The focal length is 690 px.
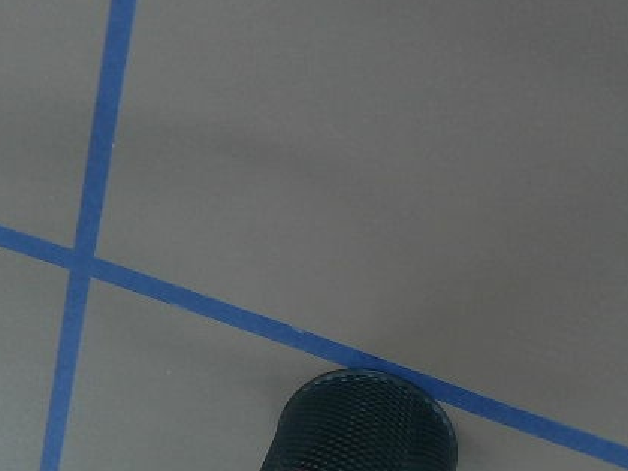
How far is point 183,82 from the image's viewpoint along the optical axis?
279mm

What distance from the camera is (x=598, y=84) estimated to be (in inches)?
9.89

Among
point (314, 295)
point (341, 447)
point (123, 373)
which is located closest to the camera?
point (341, 447)

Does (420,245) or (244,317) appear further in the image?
(244,317)

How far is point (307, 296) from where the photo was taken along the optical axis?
0.296 meters

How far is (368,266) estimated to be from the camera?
287 mm

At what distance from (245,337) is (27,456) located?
0.145 m

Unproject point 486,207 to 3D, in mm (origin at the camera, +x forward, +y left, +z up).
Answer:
(271, -67, 11)

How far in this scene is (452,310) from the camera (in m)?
0.286

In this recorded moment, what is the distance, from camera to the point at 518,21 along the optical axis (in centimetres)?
25.0

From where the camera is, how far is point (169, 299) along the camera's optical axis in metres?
0.309

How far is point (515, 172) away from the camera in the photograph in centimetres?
26.5

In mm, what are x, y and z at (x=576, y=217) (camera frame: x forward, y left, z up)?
(266, -99, 7)

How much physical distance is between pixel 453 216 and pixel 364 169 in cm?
4.0

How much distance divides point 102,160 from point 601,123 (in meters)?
0.197

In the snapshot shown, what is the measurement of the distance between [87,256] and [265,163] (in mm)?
95

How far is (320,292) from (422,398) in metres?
0.064

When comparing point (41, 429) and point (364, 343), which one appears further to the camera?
point (41, 429)

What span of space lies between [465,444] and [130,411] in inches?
6.25

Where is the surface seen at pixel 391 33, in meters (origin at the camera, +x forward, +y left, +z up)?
(0.259, -0.028, 0.073)

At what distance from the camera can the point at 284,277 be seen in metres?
0.296

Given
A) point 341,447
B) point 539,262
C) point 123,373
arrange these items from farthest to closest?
1. point 123,373
2. point 539,262
3. point 341,447

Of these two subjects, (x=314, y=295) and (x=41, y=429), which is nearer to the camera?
(x=314, y=295)
